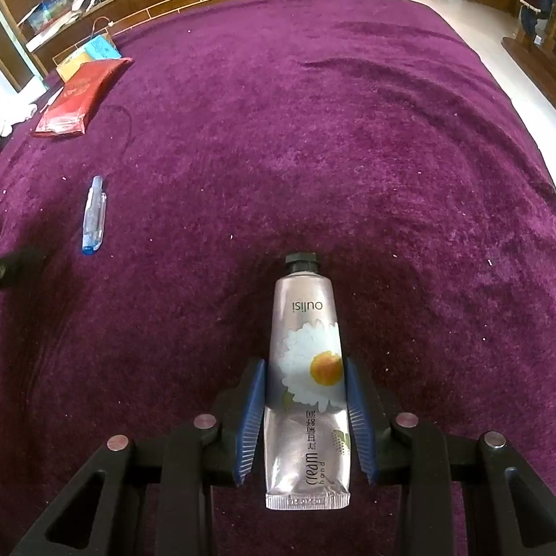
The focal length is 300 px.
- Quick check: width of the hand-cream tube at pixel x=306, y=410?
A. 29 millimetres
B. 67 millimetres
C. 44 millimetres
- A
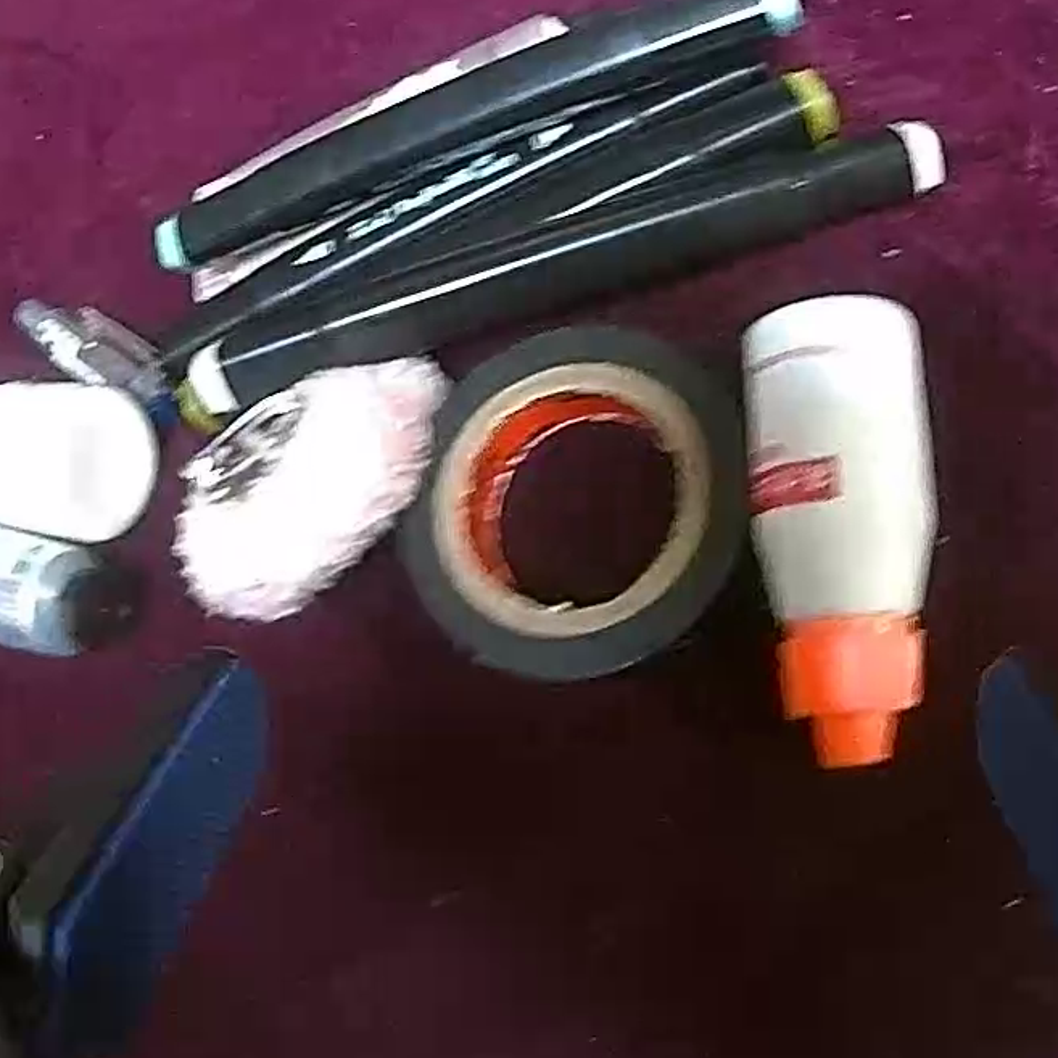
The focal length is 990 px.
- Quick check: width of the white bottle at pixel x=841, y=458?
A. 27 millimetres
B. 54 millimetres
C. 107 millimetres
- A
